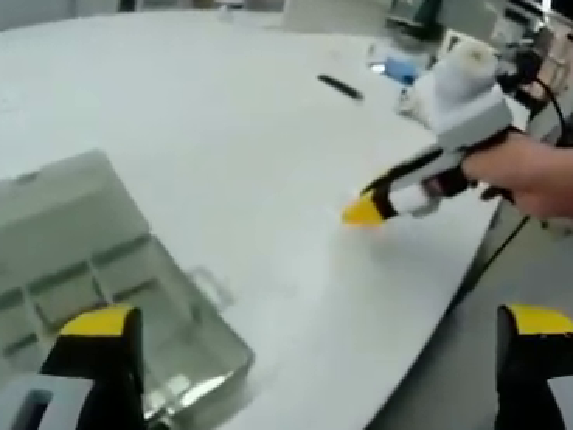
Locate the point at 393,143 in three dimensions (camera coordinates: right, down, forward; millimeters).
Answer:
(178, -117, 521)

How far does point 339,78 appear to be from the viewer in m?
0.724

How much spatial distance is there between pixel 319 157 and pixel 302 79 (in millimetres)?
303

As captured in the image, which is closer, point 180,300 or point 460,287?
point 180,300

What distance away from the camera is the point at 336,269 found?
300 millimetres

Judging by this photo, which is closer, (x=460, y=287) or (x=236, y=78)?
(x=460, y=287)

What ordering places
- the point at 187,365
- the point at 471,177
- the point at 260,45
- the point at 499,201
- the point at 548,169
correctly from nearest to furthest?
the point at 187,365 < the point at 548,169 < the point at 471,177 < the point at 499,201 < the point at 260,45

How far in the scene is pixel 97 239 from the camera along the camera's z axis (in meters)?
0.211

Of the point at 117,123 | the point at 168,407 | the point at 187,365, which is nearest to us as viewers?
the point at 168,407

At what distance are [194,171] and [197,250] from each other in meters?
0.113

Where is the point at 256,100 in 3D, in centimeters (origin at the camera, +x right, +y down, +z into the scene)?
(-5.2, -19.1, 52.9)

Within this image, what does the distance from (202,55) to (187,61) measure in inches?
2.47

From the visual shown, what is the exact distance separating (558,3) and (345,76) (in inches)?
199.43

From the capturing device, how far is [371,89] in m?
0.716

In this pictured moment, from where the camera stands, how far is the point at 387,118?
0.602 m

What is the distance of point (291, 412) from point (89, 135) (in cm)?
37.8

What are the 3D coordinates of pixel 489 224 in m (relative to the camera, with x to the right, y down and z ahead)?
(0.292, 0.022, 0.413)

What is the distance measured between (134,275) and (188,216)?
0.385ft

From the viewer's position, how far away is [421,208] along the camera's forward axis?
0.263m

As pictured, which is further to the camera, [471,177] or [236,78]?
[236,78]

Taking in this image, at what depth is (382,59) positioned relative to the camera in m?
0.949

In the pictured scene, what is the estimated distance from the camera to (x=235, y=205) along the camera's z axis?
33.4cm

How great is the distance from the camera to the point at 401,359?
0.239 metres
